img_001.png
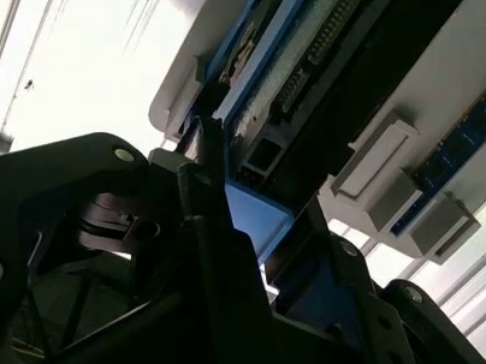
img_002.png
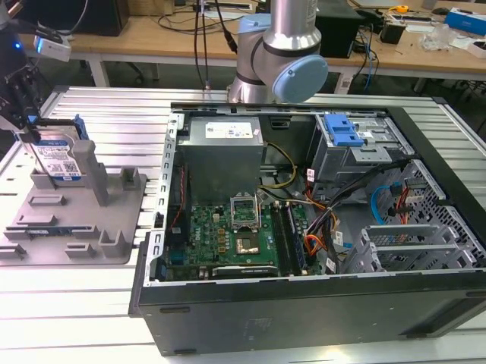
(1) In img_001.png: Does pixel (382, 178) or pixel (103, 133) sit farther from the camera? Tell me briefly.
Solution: Pixel (382, 178) is further.
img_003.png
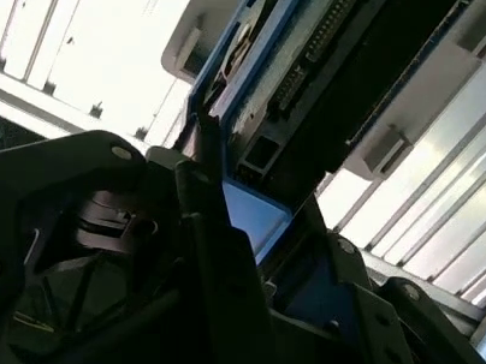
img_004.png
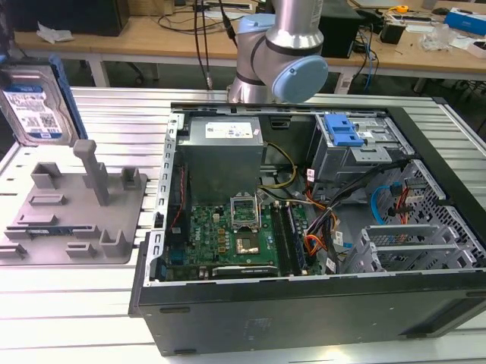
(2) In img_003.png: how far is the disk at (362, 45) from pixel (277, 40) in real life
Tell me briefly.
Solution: Close to 3.2 centimetres.
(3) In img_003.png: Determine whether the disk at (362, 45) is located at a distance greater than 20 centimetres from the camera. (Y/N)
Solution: N
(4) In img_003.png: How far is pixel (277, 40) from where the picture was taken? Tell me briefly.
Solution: Somewhere near 13.3 centimetres.
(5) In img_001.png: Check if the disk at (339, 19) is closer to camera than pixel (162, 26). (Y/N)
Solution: Y
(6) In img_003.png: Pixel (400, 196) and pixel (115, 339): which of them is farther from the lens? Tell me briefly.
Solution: Pixel (400, 196) is the farther one.
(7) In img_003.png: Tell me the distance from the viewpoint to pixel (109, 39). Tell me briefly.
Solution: Pixel (109, 39) sits about 35.2 centimetres away.
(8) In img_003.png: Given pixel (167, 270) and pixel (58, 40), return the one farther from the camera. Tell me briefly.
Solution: My answer is pixel (58, 40).
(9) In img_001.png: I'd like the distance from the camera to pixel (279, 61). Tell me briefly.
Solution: The camera is 12.5 centimetres from pixel (279, 61).
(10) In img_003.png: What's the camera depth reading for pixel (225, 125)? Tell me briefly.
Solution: Its depth is about 14.2 centimetres.
